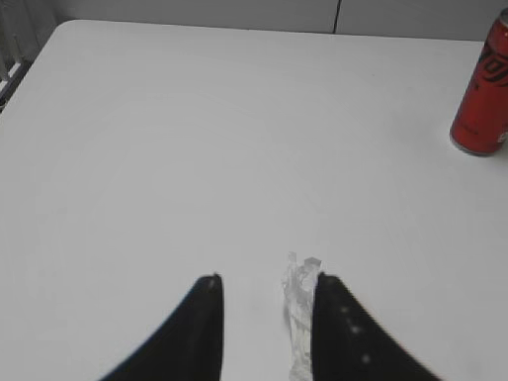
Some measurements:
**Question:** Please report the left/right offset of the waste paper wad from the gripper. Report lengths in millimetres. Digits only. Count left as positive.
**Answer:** -29

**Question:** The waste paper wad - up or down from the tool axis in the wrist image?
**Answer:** down

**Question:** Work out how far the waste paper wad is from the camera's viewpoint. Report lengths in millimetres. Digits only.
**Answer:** 376

